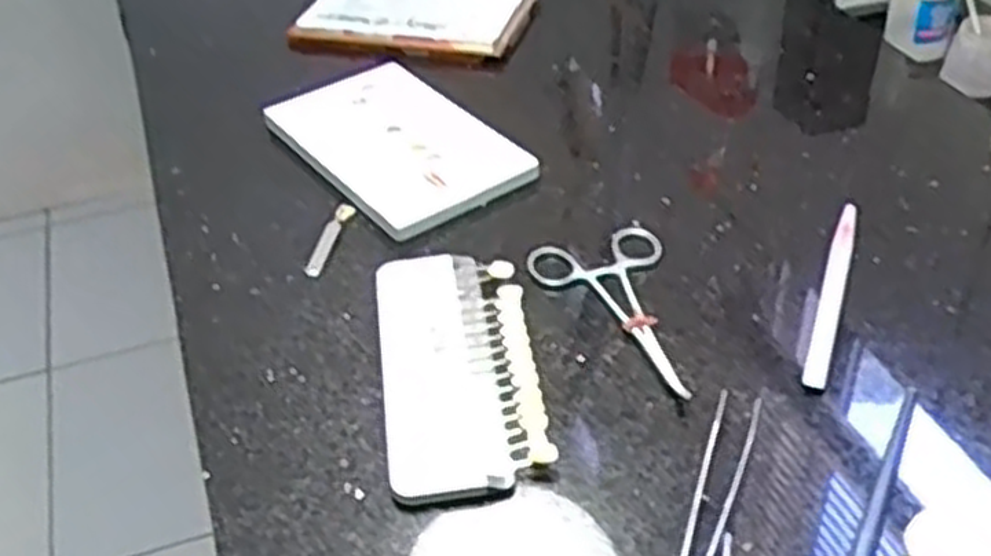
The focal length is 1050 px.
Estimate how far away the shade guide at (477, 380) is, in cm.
47.1
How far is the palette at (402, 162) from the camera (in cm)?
60.9
